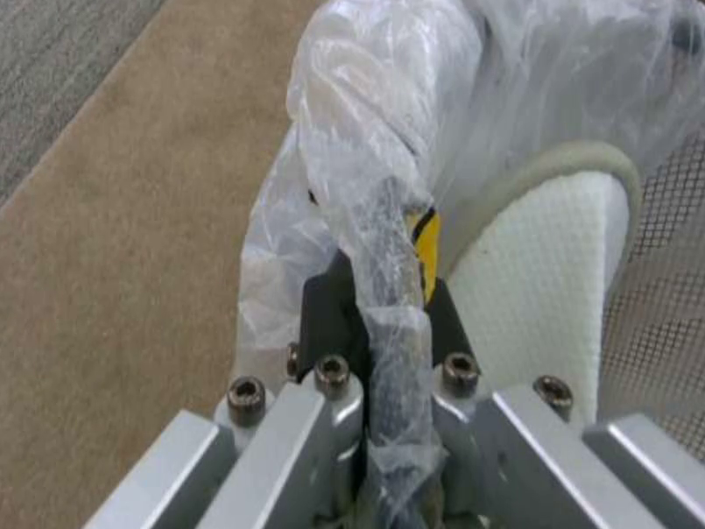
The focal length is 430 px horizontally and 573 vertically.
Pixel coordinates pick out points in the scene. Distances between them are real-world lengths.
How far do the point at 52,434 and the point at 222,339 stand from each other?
0.157 meters

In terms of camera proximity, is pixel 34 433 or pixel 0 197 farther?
pixel 0 197

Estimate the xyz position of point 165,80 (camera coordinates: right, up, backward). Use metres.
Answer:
(-0.257, 0.190, -0.568)

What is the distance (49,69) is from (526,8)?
0.632m

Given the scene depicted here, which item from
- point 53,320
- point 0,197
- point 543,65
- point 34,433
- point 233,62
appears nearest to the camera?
point 543,65

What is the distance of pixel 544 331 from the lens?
15.9 cm

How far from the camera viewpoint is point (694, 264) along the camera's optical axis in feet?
0.623

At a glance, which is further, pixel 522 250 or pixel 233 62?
pixel 233 62

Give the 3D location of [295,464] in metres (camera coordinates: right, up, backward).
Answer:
(-0.010, -0.026, -0.071)

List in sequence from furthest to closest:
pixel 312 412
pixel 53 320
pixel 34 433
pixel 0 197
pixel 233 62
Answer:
pixel 233 62 → pixel 0 197 → pixel 53 320 → pixel 34 433 → pixel 312 412

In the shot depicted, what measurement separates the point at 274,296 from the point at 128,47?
0.586 metres

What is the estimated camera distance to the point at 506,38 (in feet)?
0.394

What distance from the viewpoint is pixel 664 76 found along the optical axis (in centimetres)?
15.5

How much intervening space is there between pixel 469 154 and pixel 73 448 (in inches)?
14.80

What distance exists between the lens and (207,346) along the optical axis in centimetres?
41.3

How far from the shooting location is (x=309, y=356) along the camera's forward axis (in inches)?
4.04

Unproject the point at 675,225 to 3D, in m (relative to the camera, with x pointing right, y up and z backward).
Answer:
(0.138, 0.012, -0.187)

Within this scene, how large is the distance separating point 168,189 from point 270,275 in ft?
1.325

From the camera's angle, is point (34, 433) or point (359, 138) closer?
point (359, 138)

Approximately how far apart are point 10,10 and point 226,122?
345 millimetres

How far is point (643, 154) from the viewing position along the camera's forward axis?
170mm

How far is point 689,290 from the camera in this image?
0.639ft

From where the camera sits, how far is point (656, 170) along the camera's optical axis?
177 millimetres
